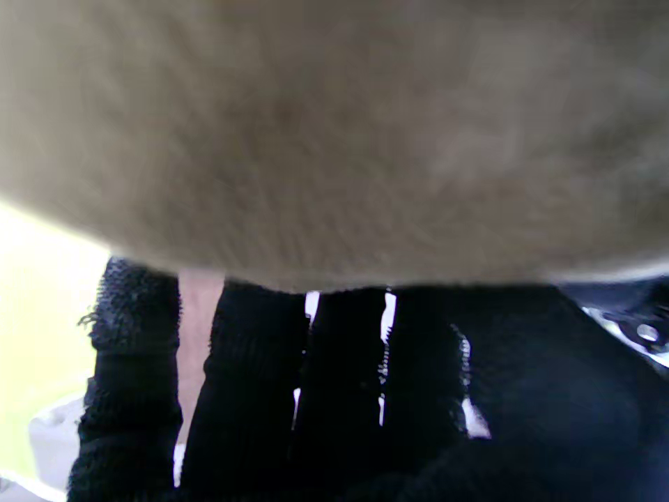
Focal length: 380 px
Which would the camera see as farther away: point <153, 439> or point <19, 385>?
Point <19, 385>
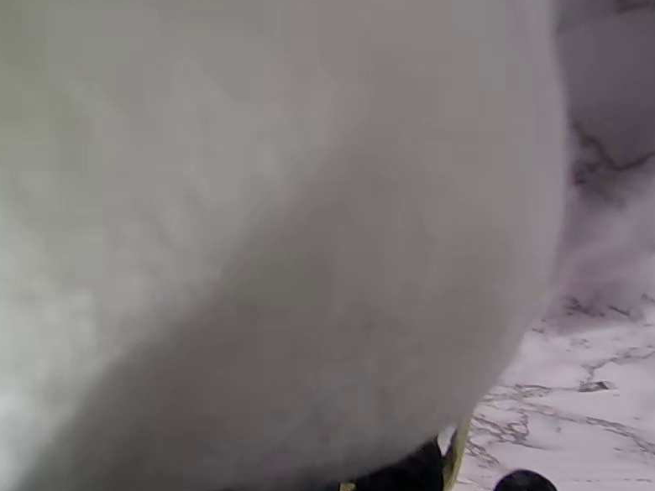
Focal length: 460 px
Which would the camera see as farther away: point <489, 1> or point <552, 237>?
Point <552, 237>
